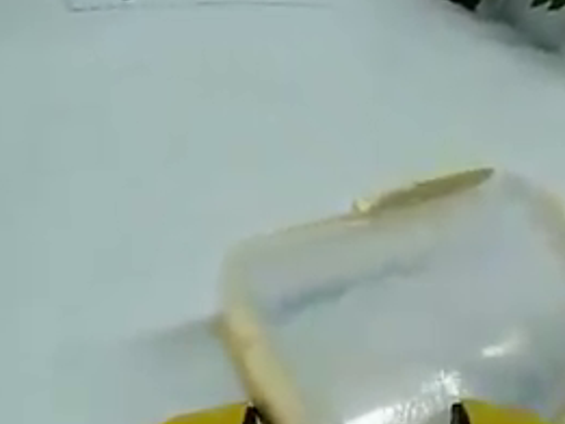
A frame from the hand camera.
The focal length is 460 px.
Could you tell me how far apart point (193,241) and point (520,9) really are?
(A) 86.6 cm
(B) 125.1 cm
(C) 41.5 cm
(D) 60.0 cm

D

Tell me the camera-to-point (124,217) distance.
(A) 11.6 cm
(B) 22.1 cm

B

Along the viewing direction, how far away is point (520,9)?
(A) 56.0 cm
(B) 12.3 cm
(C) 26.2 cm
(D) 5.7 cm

A

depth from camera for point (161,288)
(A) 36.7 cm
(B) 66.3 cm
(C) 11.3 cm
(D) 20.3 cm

D

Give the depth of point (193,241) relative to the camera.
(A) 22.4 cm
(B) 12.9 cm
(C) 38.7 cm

A

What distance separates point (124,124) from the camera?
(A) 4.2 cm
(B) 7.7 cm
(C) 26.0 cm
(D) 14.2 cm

C

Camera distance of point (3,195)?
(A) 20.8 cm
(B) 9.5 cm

A

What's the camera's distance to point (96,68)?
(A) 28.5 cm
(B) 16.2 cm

A

